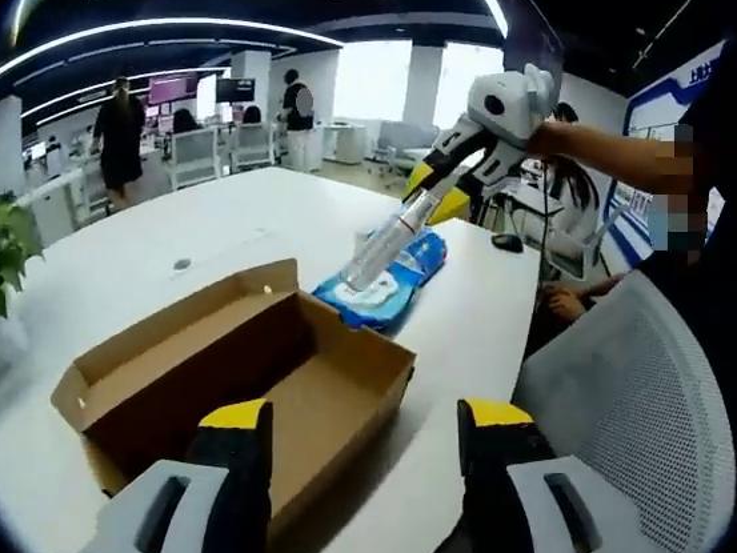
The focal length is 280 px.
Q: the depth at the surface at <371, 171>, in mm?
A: about 4462 millimetres
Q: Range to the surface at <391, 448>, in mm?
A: about 251 millimetres
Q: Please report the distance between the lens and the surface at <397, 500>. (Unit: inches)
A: about 8.0 inches
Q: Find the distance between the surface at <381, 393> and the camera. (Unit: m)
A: about 0.299 metres
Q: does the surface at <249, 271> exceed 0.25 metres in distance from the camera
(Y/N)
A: Y
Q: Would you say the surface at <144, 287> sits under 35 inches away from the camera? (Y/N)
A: Y
